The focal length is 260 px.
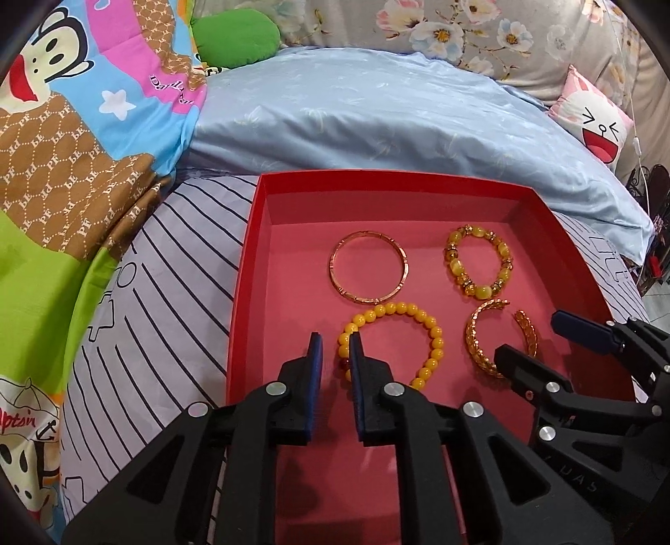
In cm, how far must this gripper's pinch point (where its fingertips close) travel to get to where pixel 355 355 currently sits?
3.2

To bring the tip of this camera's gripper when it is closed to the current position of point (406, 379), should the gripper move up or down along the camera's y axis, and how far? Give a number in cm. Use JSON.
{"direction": "down", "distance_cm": 2.6}

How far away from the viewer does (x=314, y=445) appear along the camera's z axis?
112mm

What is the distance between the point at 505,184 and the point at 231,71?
2.460 ft

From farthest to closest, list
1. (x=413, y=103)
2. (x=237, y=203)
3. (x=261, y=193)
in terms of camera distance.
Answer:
(x=413, y=103)
(x=237, y=203)
(x=261, y=193)

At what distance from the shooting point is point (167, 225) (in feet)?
0.668

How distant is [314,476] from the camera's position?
0.330 feet

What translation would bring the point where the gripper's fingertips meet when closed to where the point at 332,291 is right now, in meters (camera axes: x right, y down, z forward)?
(-0.001, -0.022, 0.037)

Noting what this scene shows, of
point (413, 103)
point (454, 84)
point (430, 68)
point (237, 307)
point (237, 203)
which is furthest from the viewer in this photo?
point (430, 68)

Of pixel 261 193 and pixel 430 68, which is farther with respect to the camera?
pixel 430 68

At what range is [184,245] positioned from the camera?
0.623 feet

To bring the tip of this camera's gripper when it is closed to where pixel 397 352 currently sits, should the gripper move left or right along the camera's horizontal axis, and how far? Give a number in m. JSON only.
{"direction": "right", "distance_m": 0.037}

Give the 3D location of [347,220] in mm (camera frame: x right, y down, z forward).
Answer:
(10, -42, 202)

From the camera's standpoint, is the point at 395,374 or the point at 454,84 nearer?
the point at 395,374

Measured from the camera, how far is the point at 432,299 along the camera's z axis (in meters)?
0.166

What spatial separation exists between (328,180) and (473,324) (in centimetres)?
14.2

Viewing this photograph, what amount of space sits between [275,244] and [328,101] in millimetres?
246

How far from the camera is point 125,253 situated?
0.615 ft

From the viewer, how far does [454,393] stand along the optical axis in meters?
0.128

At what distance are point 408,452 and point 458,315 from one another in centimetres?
12.9

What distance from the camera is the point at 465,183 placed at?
184mm

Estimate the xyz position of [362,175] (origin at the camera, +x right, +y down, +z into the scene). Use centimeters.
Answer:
(2.0, -7.0, 17.8)

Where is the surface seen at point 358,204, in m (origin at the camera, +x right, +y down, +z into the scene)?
(0.018, -0.052, 0.194)

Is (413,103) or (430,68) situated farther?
(430,68)

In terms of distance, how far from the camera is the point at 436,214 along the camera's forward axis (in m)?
0.203

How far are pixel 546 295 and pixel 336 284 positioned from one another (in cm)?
18.2

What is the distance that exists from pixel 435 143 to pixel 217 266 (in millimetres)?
289
